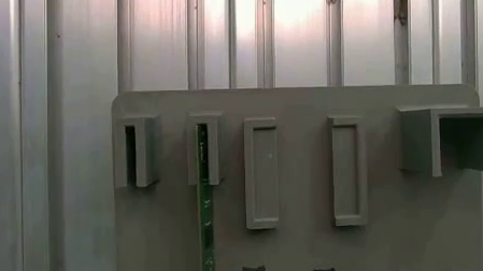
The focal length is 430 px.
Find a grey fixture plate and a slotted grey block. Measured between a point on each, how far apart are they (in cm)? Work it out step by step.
Grey fixture plate: at (418, 228), depth ≈ 23.9 cm
Slotted grey block: at (448, 145), depth ≈ 23.9 cm
Difference in the image plane ≈ 4.9 cm
Depth difference = 23.9 - 23.9 = 0.0 cm
Straight-line distance = sqrt(difference in the image plane^2 + depth difference^2) = sqrt(4.9^2 + 0.0^2) = 4.9 cm
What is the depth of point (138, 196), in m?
0.234
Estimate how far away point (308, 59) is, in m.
0.246
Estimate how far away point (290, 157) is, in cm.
23.5
